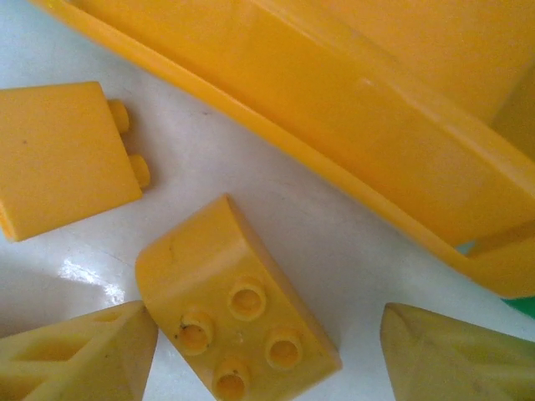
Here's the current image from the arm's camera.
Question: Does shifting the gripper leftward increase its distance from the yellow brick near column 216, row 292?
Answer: no

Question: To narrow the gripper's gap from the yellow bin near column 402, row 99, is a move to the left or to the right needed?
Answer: right

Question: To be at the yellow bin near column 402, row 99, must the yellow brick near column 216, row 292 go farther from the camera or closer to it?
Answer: closer

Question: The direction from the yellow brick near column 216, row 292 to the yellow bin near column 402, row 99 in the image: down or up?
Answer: up

